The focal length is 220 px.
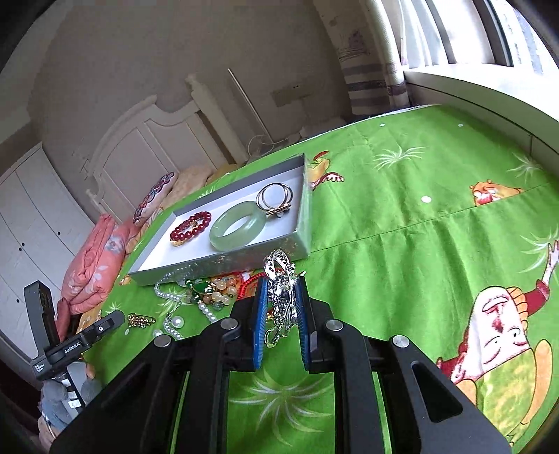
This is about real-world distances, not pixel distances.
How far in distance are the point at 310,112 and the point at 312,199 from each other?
0.907 metres

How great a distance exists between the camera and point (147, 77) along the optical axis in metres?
0.814

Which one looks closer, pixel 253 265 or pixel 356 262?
pixel 356 262

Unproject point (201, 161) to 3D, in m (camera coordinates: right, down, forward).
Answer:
(-0.467, -0.408, 1.152)

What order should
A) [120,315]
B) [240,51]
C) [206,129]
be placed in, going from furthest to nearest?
[206,129] → [240,51] → [120,315]

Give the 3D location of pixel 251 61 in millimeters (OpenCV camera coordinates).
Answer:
(-147, -818, 794)

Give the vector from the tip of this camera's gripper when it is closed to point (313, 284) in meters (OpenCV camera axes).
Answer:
(0.025, 0.007, 0.041)

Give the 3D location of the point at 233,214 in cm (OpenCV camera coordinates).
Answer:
(-6.6, -2.2, 29.0)

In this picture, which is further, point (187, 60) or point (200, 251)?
point (187, 60)

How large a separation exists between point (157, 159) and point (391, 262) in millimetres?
1412

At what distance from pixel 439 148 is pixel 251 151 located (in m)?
1.020

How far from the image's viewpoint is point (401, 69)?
1.183 feet

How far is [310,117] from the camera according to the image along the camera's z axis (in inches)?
38.38

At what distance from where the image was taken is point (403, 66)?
1.209 feet

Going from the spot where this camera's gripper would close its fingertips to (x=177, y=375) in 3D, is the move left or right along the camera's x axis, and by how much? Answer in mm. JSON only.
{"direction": "left", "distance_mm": 39}

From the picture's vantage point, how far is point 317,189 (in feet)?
0.862

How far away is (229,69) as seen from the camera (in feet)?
2.544

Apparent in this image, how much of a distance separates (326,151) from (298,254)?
0.230 metres

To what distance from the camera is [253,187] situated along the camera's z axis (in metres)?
0.339

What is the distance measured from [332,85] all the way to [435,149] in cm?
87.4

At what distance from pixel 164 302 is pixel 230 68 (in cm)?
102.5

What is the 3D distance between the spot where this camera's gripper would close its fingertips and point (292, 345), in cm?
4.7

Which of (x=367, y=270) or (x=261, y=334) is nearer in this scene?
(x=261, y=334)

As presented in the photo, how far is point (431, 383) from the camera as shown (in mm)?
43

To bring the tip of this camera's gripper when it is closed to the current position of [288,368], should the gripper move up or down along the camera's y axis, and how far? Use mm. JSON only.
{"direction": "down", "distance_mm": 58}

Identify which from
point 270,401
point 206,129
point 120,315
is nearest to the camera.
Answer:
point 270,401

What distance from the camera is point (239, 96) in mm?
924
